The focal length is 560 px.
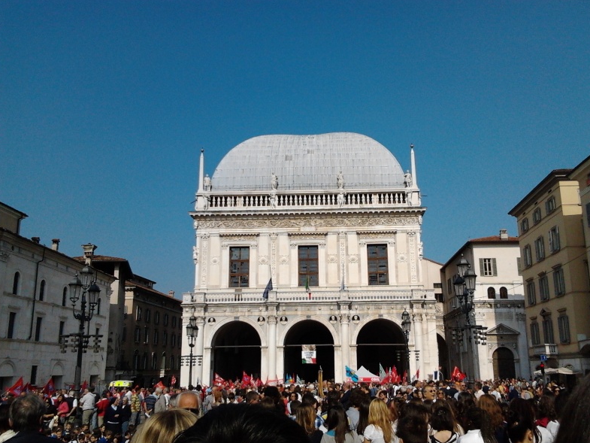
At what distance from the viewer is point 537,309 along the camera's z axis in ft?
136

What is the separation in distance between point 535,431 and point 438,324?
2105 inches

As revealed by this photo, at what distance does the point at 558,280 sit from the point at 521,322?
10.4 meters

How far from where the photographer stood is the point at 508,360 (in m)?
45.4

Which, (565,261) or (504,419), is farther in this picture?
(565,261)

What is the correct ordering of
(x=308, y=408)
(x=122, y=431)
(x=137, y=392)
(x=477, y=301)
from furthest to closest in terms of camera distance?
(x=477, y=301)
(x=137, y=392)
(x=122, y=431)
(x=308, y=408)

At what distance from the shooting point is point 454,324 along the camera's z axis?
171 ft

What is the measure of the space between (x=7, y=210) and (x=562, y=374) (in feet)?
131

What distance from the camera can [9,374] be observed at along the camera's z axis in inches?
1381

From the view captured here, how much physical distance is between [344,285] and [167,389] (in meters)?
21.1

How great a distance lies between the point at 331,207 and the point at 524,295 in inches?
662

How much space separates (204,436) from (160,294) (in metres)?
65.8

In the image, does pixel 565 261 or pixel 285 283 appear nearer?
pixel 565 261

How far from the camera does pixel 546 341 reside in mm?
39982

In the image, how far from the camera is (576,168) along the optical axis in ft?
112

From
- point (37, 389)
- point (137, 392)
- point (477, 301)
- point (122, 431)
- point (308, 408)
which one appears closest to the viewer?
point (308, 408)

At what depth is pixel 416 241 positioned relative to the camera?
143 feet

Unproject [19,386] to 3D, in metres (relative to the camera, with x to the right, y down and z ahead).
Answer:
(-10.12, 6.06, 20.58)

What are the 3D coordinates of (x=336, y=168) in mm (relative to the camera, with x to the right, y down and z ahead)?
(3521, -4481, 47782)

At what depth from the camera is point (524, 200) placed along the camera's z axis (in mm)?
42802

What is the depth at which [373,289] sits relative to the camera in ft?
140

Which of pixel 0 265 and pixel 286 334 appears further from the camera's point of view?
pixel 286 334

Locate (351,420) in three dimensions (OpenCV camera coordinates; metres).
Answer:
(1.06, 3.75, 10.55)
